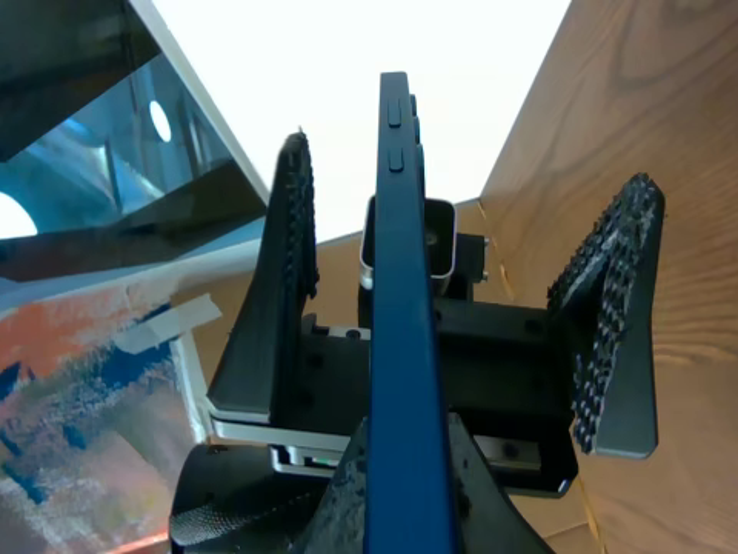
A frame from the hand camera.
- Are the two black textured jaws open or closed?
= Open
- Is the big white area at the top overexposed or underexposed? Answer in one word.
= Overexposed
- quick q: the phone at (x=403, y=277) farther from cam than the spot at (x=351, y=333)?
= No
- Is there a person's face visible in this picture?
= No, there isn't
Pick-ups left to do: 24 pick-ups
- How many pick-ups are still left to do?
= 24 pick-ups
